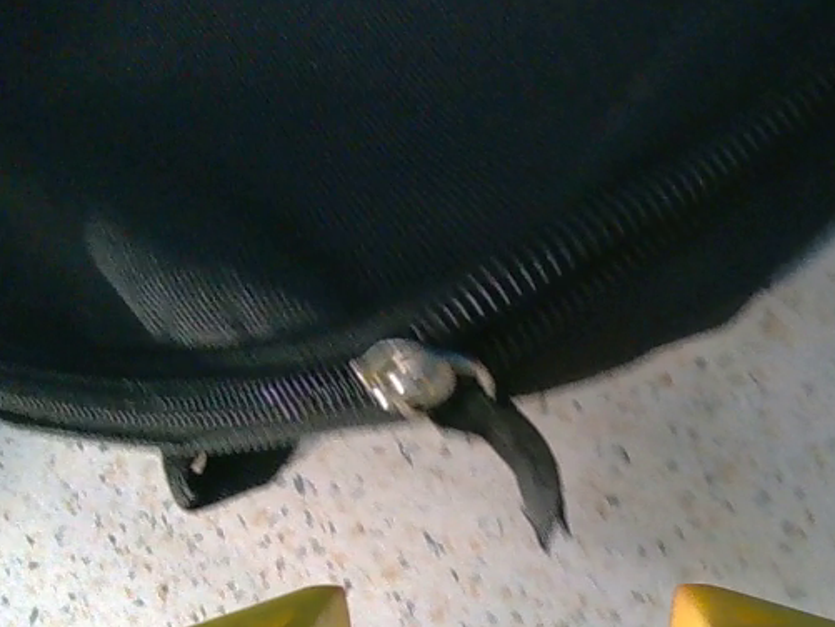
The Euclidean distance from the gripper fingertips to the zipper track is 6 cm.
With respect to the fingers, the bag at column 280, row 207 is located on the left.
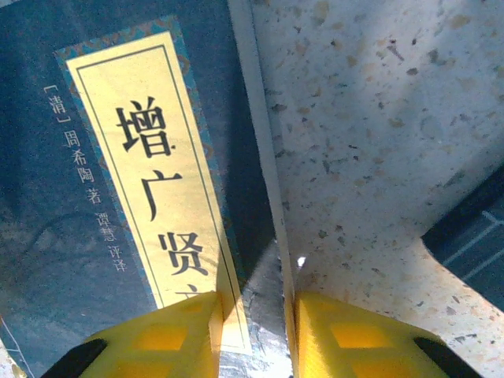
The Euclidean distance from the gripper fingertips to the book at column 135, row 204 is 5 cm.
